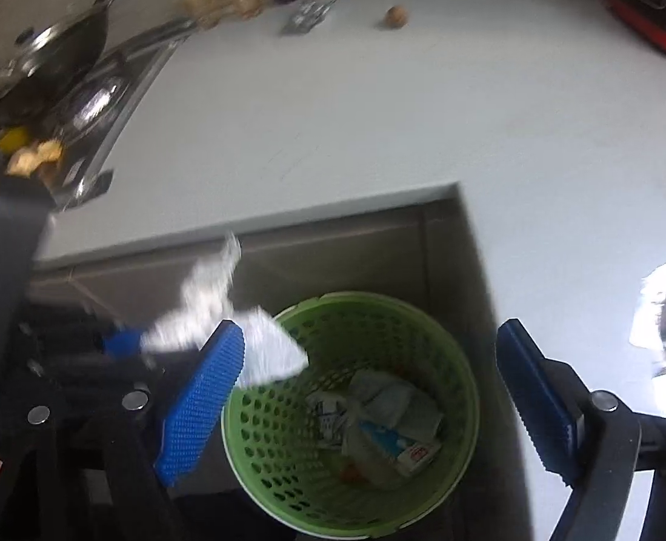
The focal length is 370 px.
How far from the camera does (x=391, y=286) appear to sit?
0.421 m

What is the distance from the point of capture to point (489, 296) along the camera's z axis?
0.217m

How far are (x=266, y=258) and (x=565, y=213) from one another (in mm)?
272

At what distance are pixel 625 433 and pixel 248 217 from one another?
287 millimetres

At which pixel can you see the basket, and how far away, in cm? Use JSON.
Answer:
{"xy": [261, 440], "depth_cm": 42.3}

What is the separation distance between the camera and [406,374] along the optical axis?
1.837 feet

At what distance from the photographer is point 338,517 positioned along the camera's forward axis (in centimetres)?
34.3

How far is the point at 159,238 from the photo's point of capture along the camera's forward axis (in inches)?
12.61

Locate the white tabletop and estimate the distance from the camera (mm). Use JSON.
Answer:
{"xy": [369, 119], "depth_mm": 326}

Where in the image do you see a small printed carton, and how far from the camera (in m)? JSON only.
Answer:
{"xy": [400, 445], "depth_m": 0.482}

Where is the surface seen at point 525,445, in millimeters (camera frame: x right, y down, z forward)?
(100, 99, 167)

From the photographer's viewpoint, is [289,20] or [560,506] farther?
[289,20]

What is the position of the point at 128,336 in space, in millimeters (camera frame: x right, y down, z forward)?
(-122, 42, 197)

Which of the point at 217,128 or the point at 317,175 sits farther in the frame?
the point at 217,128

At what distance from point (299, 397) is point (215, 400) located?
452 millimetres

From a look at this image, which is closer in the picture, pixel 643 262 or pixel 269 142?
pixel 643 262

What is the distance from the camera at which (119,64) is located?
1.708 feet

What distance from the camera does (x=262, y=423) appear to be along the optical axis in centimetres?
43.9

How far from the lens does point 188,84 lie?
0.474 metres

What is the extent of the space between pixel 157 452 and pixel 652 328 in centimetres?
25.9
